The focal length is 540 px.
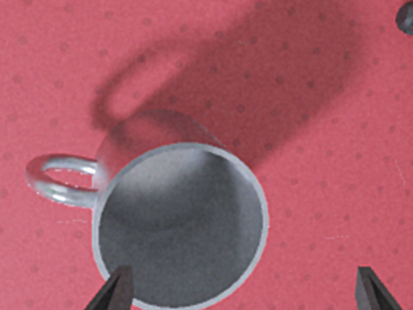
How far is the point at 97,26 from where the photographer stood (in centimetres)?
34.8

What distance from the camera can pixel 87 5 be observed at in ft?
1.127

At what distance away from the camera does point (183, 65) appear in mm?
364

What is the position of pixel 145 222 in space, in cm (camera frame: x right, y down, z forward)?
(-4.0, 4.4, 38.0)

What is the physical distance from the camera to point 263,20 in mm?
367

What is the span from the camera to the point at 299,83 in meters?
0.383

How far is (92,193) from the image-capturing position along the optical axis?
278 mm

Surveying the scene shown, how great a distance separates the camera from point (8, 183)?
0.360 metres

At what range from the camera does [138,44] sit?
1.165ft
